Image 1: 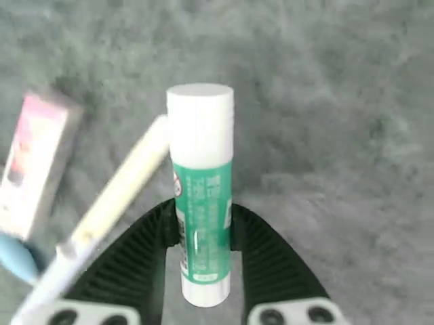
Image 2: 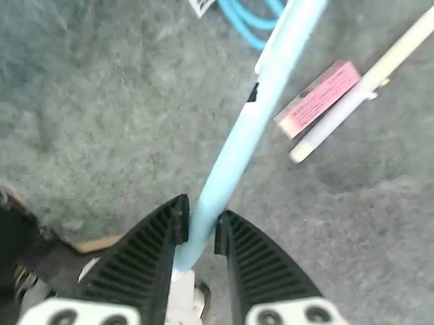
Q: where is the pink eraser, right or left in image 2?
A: Right
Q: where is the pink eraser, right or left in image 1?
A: Left
